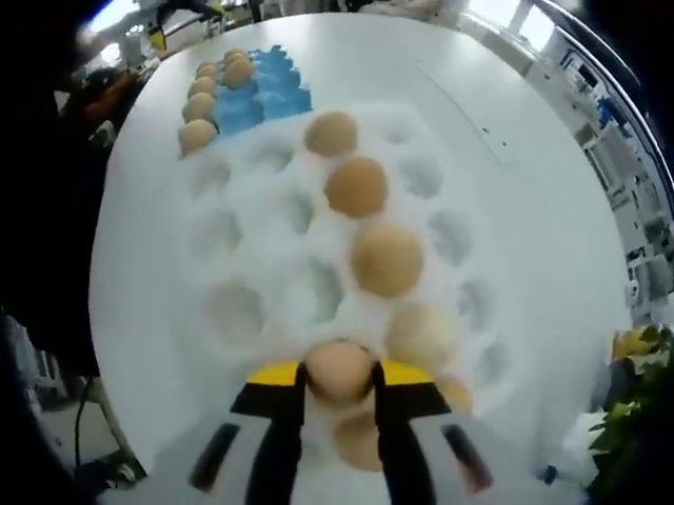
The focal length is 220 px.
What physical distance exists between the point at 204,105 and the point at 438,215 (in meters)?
0.244

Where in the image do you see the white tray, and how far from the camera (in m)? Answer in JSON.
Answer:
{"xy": [242, 242], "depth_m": 0.131}

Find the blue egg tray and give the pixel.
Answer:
(276, 93)

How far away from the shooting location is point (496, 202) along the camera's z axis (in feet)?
0.681

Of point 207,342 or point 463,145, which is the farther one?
point 463,145

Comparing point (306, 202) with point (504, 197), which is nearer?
point (306, 202)

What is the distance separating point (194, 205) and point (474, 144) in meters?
0.328

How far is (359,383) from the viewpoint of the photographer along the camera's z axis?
89 mm

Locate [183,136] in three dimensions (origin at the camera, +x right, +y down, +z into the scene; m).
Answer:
(-0.133, -0.105, 0.134)

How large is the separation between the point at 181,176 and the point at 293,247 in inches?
4.58

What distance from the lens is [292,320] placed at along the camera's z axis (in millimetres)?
124

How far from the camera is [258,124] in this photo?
0.516 ft

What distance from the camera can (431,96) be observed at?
253 mm

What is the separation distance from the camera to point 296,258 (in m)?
0.132

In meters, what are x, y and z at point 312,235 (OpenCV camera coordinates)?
(-0.017, -0.015, 0.137)

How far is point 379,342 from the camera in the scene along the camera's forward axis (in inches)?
4.89

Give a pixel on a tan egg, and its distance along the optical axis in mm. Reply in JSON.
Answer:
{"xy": [337, 368], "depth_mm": 92}

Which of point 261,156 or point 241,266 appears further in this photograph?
point 261,156

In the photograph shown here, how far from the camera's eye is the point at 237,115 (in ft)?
0.530

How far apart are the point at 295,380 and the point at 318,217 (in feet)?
0.319
